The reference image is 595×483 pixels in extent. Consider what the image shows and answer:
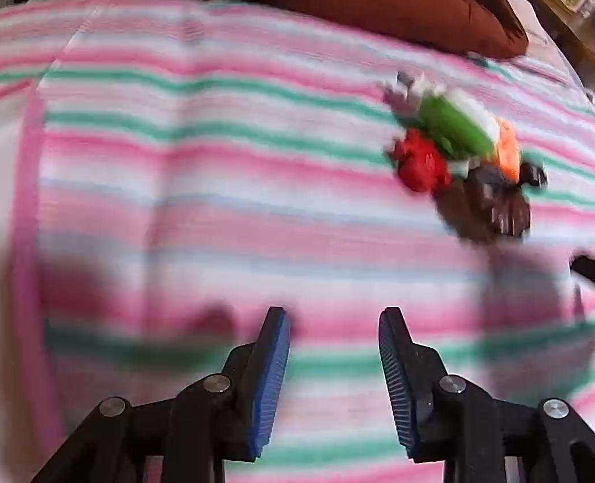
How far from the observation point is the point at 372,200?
21.7cm

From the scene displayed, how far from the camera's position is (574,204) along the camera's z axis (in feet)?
0.93

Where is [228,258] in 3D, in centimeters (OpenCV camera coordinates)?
(-3.5, 0.9, 17.7)

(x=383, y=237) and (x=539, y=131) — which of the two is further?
(x=539, y=131)

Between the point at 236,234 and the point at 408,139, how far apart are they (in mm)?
140

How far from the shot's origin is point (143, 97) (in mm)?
212

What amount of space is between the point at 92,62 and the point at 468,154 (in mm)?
297

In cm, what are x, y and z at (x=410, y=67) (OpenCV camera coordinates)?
(10.5, -16.5, 29.1)

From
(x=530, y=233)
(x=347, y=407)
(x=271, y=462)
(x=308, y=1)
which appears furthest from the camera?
(x=308, y=1)

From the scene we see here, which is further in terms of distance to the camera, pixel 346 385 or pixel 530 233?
pixel 530 233

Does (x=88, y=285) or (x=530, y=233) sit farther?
(x=530, y=233)

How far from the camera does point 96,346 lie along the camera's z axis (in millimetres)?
147

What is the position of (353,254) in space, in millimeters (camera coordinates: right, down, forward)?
(31, 7, 197)

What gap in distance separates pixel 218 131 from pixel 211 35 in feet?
0.36

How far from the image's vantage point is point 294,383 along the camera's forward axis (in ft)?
0.52

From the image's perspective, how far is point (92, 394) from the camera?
0.446 feet

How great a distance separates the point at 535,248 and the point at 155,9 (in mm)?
397

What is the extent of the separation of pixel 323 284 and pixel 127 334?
10.5 cm

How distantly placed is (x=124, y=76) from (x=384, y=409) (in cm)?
27.3

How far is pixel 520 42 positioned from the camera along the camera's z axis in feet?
0.94

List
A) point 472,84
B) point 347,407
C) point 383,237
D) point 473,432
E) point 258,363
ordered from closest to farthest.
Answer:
point 473,432, point 258,363, point 347,407, point 383,237, point 472,84

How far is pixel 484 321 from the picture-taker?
0.656 ft

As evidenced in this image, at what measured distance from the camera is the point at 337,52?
0.894 ft
